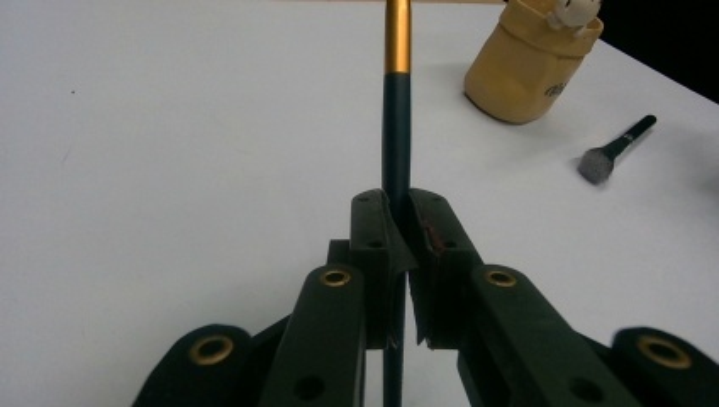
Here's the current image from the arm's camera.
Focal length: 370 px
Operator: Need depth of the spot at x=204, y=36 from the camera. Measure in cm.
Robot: 28.8 centimetres
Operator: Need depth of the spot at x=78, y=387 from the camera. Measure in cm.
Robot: 11.7 centimetres
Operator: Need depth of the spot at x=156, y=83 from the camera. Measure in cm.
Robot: 23.3 centimetres
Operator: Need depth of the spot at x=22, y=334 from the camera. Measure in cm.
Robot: 12.3 centimetres
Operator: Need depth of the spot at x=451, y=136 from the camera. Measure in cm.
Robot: 26.9 centimetres
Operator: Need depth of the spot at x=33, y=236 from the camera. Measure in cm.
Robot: 14.7 centimetres
